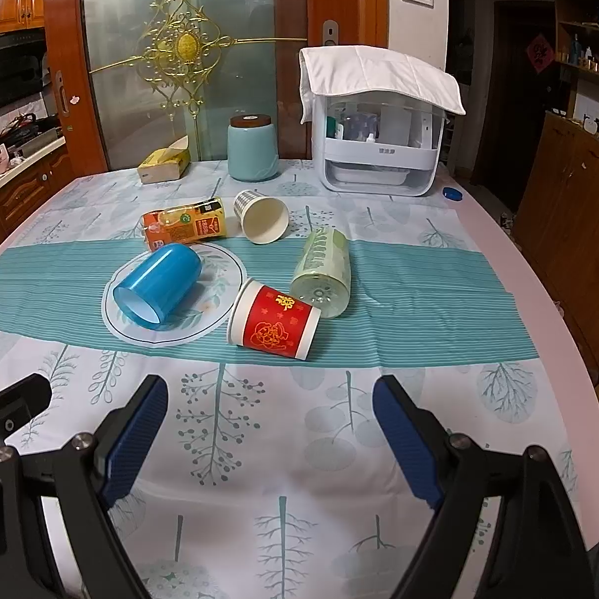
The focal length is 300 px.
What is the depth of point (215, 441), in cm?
24.4
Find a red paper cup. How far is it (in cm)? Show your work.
Position in the image: (273, 322)
Opposite edges: (233, 308), (313, 335)
Apparent size = √((313 − 233)² + (335 − 308)²) = 84 px
Physical size ≈ 7.7 cm
Distance = focal length × physical size / apparent size = 300 × 7.7 / 84 = 27.5 cm
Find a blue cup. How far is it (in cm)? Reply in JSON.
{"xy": [149, 295], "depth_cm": 30.3}
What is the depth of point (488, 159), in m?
2.14
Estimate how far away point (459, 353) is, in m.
0.30
